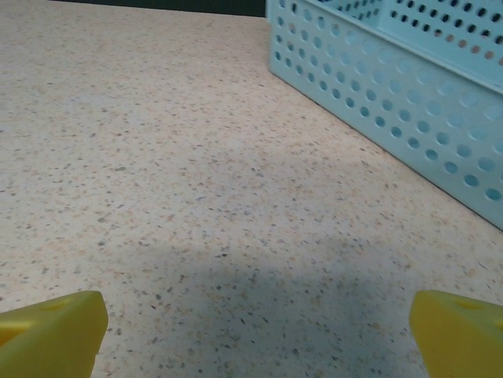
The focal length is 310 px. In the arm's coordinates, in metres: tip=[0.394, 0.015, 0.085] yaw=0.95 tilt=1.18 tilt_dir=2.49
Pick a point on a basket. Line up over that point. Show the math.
Basket: at (407, 71)
Spot straight below the gripper: (246, 363)
Offset right in the image ≈ 0.100 m
Offset up in the image ≈ 0.155 m
Image right, in the arm's axes = (cos(yaw), sin(yaw)) = (cos(0.95), sin(0.95)) = (0.582, 0.813)
Image up, in the arm's axes = (-sin(yaw), cos(yaw)) = (-0.813, 0.582)
Move = offset right × image right + offset up × image up = 0.100 × (0.582, 0.813) + 0.155 × (-0.813, 0.582) = (-0.068, 0.172) m
New position = tip + move = (0.394, 0.015) + (-0.068, 0.172) = (0.326, 0.187) m
Distance to move = √((-0.068)² + 0.172²) = 0.185 m
Already lined up (within 0.02 m)? 0.185 ≥ 0.02, so no
